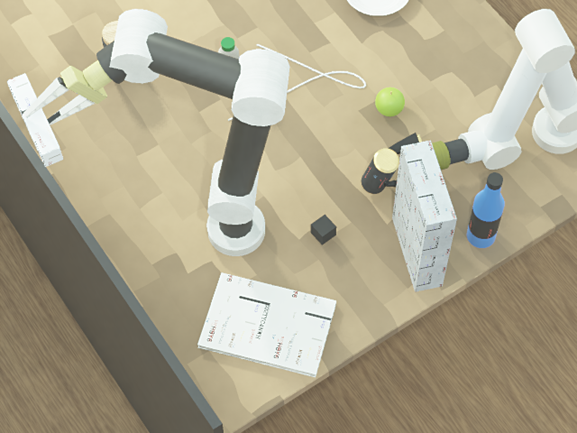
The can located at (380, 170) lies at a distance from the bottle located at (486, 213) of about 0.23 m.
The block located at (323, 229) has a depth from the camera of 2.78 m.
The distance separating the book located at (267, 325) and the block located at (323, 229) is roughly 0.23 m.
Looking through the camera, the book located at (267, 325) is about 2.70 m away.
